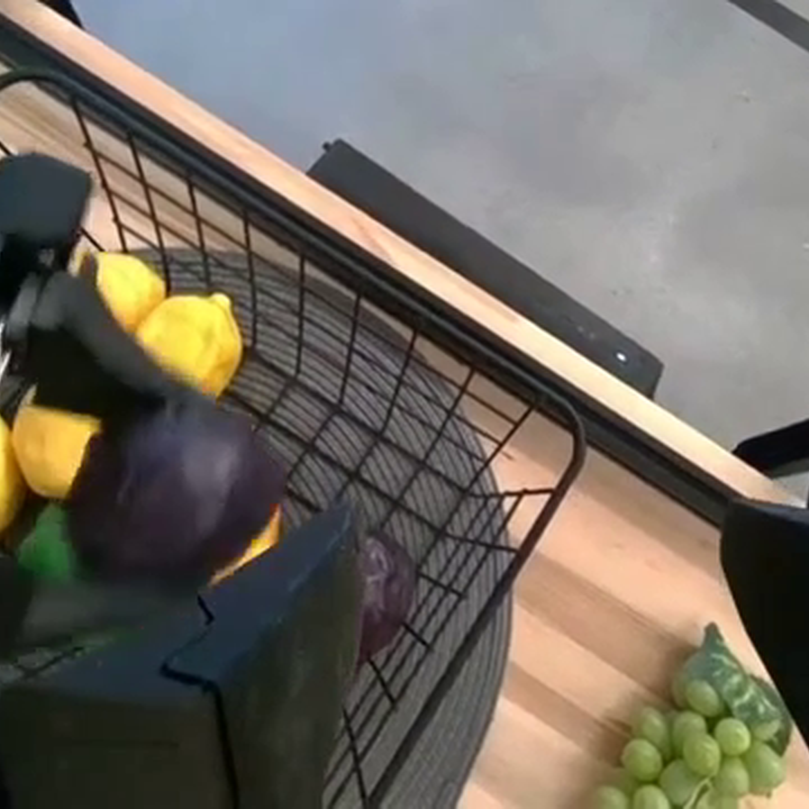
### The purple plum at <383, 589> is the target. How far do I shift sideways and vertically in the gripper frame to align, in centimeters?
left by 5.7 cm, down by 14.2 cm

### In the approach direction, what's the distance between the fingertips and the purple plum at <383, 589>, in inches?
~7.5 in

